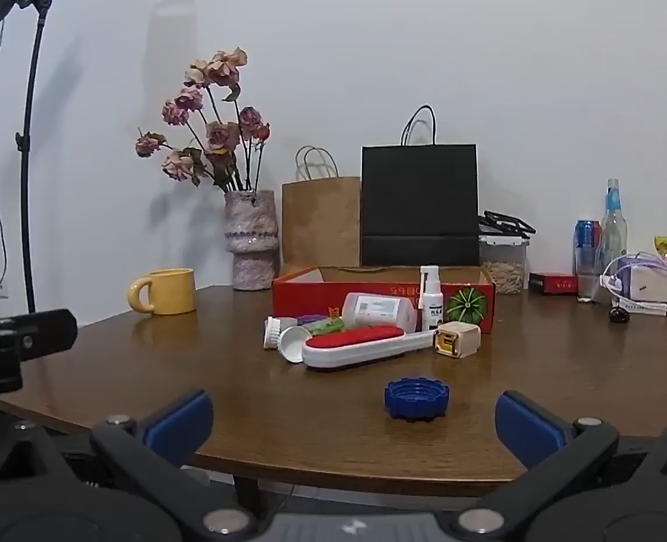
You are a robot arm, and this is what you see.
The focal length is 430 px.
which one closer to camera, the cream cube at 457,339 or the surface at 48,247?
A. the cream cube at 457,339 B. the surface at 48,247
A. the cream cube at 457,339
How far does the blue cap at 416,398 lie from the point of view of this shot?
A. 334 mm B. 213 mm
A. 334 mm
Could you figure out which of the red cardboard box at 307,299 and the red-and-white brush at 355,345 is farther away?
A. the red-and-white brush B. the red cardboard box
B. the red cardboard box
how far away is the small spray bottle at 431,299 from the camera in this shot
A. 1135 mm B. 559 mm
B. 559 mm
